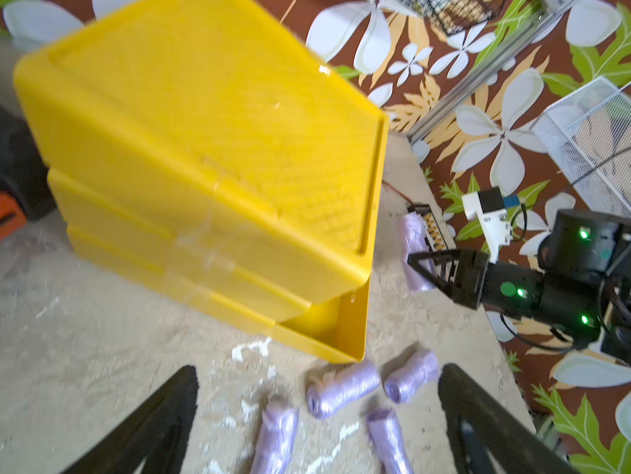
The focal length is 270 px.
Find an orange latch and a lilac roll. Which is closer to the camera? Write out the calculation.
Orange latch: at (3, 223), depth ≈ 23.0 cm
Lilac roll: at (339, 388), depth ≈ 33.9 cm
Comparison: 23.0 < 33.9
Closer: orange latch
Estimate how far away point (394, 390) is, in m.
0.394
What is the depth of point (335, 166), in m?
0.210
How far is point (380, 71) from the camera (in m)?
0.594
